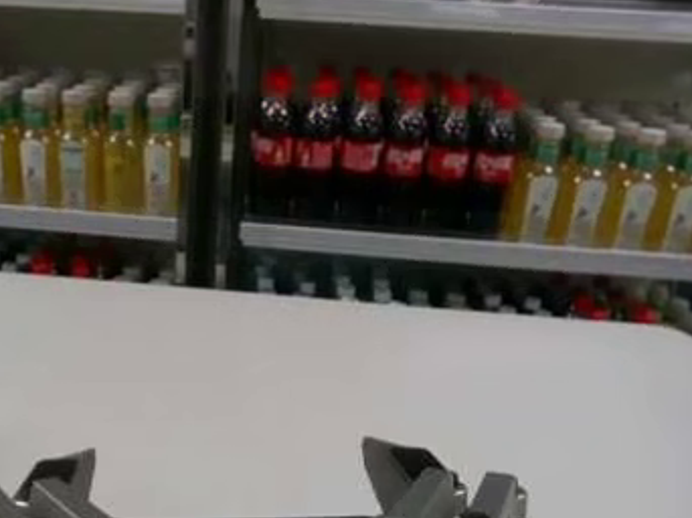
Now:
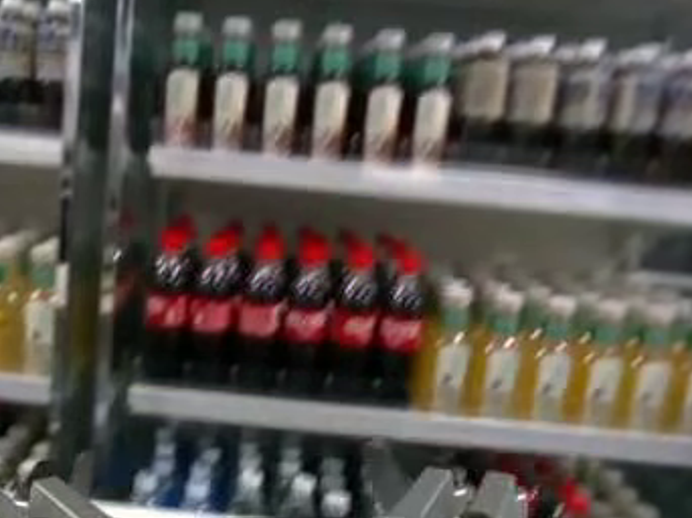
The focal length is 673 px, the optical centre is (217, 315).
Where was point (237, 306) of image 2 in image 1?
[339, 145]
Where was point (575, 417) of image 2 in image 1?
[656, 244]
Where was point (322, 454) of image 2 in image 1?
[409, 286]
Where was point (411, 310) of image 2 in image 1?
[505, 145]
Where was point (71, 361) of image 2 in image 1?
[190, 200]
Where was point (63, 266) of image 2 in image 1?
[188, 111]
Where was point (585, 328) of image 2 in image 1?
[674, 158]
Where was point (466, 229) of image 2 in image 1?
[555, 67]
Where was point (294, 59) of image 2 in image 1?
out of view
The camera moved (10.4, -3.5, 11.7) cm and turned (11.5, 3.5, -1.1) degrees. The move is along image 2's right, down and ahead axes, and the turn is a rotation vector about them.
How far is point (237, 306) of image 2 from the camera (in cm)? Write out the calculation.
In image 1: (339, 145)
Lens distortion: small
Corrected for the turn = (339, 145) rotated by (-11.5, -3.5, 1.1) degrees = (296, 286)
Disparity in x = 296 - 237 = 59 px
Pixels from centre = 296 - 217 = 79 px
Depth = (focal length * move right - pixels from centre * move ahead) / disparity = (673 * 10.4 - 79 * 11.7) / 59 = (6999.2 - 924.3) / 59 = 6074.9 / 59 = 103.0 cm
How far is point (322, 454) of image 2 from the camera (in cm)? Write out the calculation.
In image 1: (409, 286)
Lens distortion: small
Corrected for the turn = (409, 286) rotated by (-11.5, -3.5, 1.1) degrees = (366, 425)
Disparity in x = 366 - 322 = 44 px
Pixels from centre = 366 - 217 = 149 px
Depth = (focal length * move right - pixels from centre * move ahead) / disparity = (673 * 10.4 - 149 * 11.7) / 44 = (6999.2 - 1743.3) / 44 = 5255.9 / 44 = 119.5 cm
